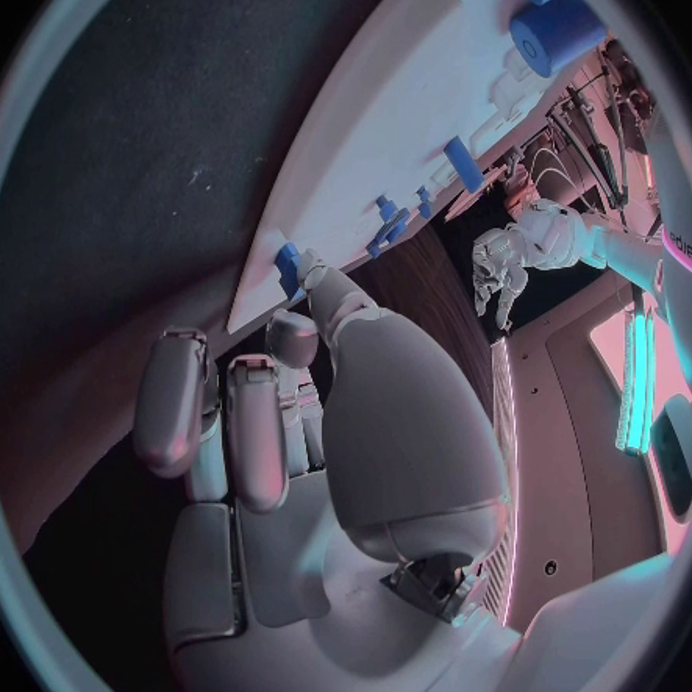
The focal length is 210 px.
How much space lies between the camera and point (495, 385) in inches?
85.01

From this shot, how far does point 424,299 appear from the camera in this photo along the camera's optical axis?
1516 mm

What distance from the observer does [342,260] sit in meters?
0.278

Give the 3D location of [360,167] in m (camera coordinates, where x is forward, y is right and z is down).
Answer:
(0.088, 0.007, -0.069)

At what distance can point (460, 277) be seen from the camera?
2.438 metres

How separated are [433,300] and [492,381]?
55.50 inches

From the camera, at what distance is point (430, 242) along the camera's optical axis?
215.4cm

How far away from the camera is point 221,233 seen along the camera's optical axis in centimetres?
8.4

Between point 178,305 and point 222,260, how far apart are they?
0.112 feet

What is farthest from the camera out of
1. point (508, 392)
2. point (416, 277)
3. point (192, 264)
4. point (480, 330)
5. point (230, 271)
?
point (480, 330)

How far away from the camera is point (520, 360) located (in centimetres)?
207.3

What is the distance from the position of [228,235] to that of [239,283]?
4.9 cm

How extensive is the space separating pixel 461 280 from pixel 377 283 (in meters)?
1.897

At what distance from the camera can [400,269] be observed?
1402mm

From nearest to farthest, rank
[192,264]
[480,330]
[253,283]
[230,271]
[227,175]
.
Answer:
[227,175]
[192,264]
[230,271]
[253,283]
[480,330]

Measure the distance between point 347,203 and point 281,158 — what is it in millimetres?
53

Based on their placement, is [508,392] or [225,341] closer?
[225,341]

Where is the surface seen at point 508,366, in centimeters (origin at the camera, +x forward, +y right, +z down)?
(218.5, 204.1, 20.2)

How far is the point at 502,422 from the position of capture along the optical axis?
5.743 feet

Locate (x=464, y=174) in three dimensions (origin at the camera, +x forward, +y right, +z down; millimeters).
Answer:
(116, 84, -97)

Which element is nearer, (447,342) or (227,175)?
(227,175)

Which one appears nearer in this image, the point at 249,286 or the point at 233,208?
the point at 233,208

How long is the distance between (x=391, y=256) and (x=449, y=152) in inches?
52.17
